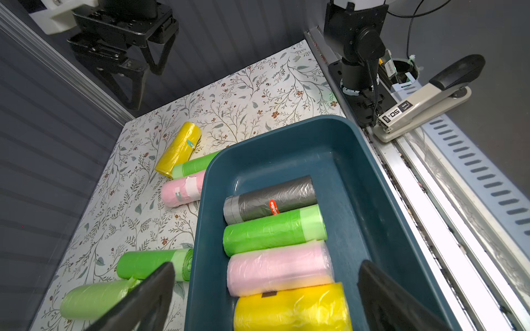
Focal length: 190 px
Scanning upward from the bottom edge of the image, which of the yellow roll near (312,308) or the green roll near (295,226) do you hit first? Format: JSON -> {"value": "the yellow roll"}
Turn this photo upside down. Is the gripper then to the left or right of the green roll near (295,226)? Format: JSON -> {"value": "right"}
If a rail moved the gripper sideways until it reached the yellow roll near (312,308), would it carry the gripper left or right in the camera image? Format: JSON -> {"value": "right"}
Measuring the gap starting at the yellow roll near (312,308) and ending at the gripper, which direction would the ruler point, from the camera's view, left or right? Format: JSON -> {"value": "left"}
If the photo were flipped upside down, which of the green roll near (295,226) or the yellow roll near (312,308) would end up nearer the top edge? Format: JSON -> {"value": "the yellow roll"}
